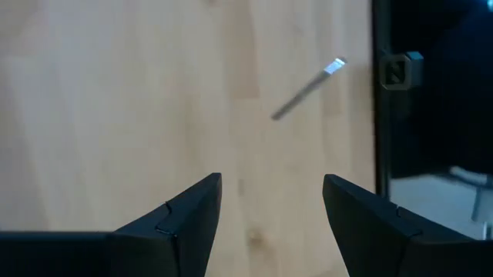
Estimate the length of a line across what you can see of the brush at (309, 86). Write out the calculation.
Physical size ≈ 14.5 cm
Endpoints: (271, 118), (344, 58)
Size in pixels = √((344 − 271)² + (118 − 58)²) = 94 px
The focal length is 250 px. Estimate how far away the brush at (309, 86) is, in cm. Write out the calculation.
Distance from the camera = focal length × physical size ÷ size in pixels = 250 × 14.5 ÷ 94 = 38.6 cm
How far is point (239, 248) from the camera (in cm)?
36.7
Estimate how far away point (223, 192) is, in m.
0.349
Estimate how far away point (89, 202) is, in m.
0.303
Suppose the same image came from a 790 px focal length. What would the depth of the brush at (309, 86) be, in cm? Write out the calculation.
Distance from the camera = focal length × physical size ÷ size in pixels = 790 × 14.5 ÷ 94 = 121.9 cm
